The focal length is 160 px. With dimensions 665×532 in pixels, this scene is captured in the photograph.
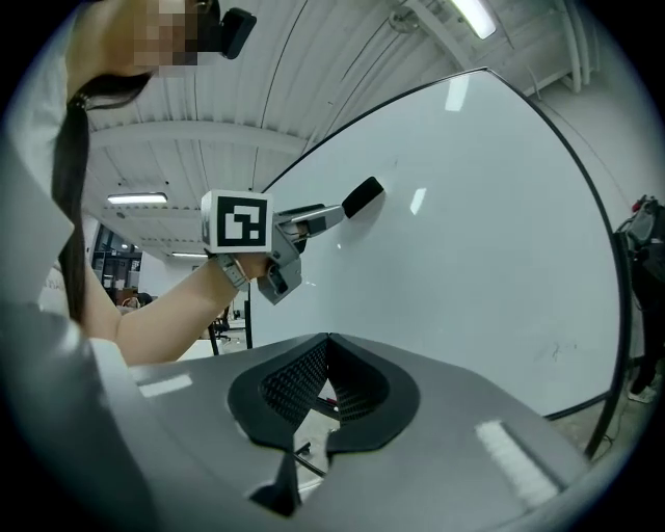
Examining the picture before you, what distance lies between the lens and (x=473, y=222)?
220 millimetres

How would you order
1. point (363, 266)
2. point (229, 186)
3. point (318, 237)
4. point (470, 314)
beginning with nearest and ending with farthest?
point (470, 314) < point (363, 266) < point (318, 237) < point (229, 186)

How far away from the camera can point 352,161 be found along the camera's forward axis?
1.285 feet

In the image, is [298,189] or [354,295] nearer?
[354,295]

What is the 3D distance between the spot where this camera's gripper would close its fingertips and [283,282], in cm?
13.1

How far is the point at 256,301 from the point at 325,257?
1.307 ft

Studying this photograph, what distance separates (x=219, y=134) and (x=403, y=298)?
1.939m

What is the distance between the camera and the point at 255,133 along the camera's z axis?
46.85 inches

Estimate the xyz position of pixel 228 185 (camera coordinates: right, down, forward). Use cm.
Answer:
(-151.1, -111.6, 187.3)

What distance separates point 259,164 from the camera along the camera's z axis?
165.7cm

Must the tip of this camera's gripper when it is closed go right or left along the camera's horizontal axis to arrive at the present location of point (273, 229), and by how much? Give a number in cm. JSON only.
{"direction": "left", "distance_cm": 6.3}

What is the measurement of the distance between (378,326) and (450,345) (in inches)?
5.57

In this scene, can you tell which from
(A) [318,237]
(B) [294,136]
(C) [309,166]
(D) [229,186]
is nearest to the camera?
(A) [318,237]

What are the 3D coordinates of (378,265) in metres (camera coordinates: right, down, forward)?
(0.096, 0.005, 0.323)

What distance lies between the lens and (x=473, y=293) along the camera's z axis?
21.1cm

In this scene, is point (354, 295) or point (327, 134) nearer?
point (354, 295)

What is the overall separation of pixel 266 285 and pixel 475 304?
0.340 meters

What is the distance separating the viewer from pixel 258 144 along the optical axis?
4.134 feet

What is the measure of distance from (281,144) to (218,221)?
67.84 inches

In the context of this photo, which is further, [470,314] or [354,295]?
[354,295]

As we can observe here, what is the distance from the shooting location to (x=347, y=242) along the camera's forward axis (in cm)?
37.6

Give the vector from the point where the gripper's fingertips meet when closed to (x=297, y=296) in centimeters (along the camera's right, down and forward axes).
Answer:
(-9.9, 4.8, 34.9)

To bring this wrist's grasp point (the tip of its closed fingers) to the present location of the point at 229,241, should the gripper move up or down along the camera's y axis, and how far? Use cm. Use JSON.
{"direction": "up", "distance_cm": 7.5}

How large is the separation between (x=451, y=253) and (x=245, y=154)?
6.985ft

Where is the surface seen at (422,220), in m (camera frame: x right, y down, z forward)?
(0.175, -0.083, 0.278)

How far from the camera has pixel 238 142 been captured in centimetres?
119.2

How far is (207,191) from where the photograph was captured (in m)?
1.866
